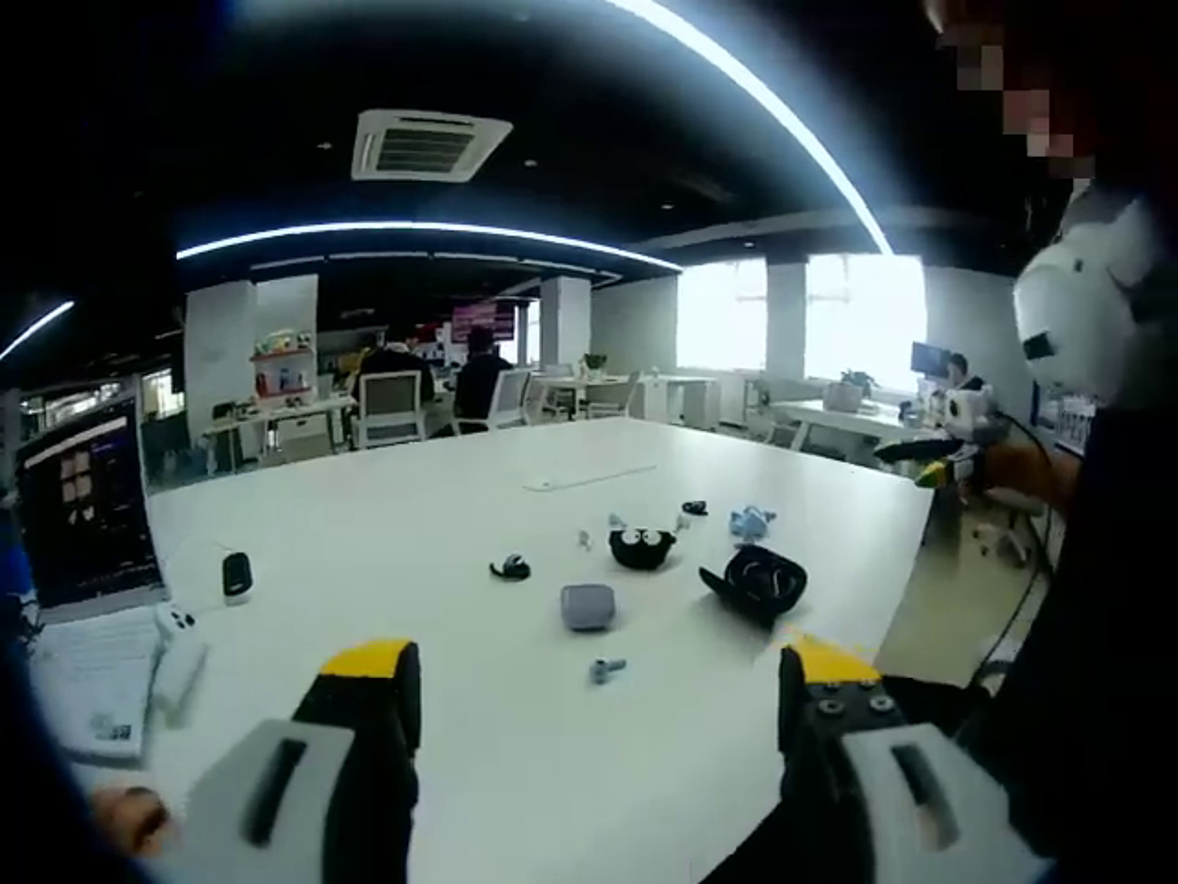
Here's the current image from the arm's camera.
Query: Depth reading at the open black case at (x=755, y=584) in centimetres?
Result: The depth of the open black case at (x=755, y=584) is 35.0 centimetres.
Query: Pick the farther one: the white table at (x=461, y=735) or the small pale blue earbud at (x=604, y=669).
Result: Looking at the white table at (x=461, y=735) and the small pale blue earbud at (x=604, y=669), the one further back is the small pale blue earbud.
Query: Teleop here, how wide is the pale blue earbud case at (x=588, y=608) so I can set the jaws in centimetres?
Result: The breadth of the pale blue earbud case at (x=588, y=608) is about 4.9 centimetres.
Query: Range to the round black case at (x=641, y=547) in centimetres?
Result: Relative to the camera, the round black case at (x=641, y=547) sits at a depth of 42.3 centimetres.
